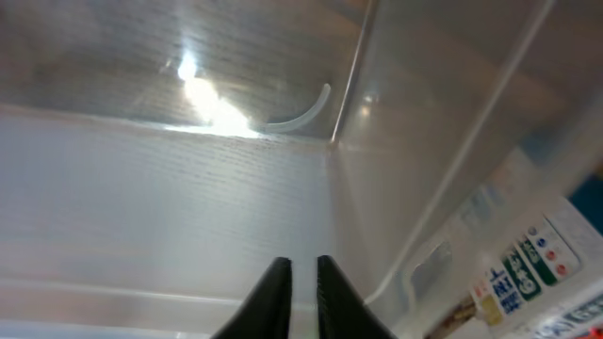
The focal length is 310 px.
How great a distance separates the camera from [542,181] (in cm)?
13.4

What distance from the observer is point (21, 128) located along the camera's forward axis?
6.31 inches

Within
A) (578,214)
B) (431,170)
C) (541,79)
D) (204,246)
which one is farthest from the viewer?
(204,246)

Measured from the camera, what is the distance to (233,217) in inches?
7.78

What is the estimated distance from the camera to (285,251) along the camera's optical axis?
218 mm

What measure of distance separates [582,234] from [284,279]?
113 millimetres

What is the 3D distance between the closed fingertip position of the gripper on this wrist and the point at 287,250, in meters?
0.125

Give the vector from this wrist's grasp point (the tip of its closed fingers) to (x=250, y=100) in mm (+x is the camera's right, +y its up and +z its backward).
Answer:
(-23, 68, -53)

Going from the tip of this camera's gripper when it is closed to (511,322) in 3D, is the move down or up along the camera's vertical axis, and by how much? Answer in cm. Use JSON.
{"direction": "down", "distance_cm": 3.0}

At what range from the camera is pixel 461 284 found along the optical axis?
161 mm

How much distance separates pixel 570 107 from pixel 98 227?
0.283 m

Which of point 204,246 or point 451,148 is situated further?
point 204,246

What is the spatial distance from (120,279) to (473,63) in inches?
11.16

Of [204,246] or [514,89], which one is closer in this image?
[514,89]

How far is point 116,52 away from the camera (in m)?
0.135

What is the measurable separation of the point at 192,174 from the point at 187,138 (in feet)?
0.080

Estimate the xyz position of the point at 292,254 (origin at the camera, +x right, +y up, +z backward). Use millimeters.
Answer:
(-4, -62, -221)

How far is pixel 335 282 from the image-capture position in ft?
0.239

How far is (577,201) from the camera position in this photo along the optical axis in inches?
4.62

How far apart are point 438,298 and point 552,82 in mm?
126

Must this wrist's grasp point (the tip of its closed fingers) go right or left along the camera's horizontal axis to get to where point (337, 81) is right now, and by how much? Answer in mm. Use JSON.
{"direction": "right", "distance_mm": 18}

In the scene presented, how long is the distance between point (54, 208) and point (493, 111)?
0.868 ft

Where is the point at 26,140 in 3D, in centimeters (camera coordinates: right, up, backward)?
(-14.8, 1.5, -16.5)

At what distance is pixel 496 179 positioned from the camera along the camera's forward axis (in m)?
0.162

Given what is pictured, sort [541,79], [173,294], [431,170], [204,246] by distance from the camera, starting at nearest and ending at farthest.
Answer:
1. [541,79]
2. [431,170]
3. [204,246]
4. [173,294]

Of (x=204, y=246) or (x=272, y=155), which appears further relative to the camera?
(x=204, y=246)

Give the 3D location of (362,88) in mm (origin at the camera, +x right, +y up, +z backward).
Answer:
(30, 37, -143)
